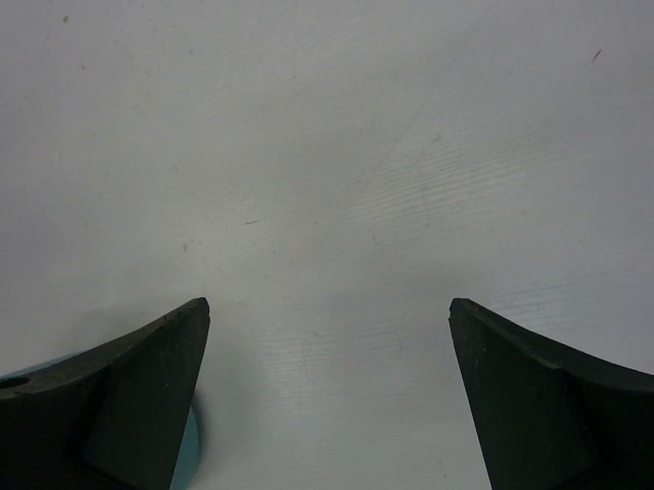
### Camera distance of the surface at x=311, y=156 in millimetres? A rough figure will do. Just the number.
299

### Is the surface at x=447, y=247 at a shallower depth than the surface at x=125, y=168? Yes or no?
yes

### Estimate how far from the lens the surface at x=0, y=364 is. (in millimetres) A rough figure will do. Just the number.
382

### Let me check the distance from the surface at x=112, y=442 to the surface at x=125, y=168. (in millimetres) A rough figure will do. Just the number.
307

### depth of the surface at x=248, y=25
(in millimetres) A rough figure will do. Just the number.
308

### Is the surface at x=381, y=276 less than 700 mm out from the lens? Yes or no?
yes

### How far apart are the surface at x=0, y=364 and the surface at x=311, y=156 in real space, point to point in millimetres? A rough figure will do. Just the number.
363

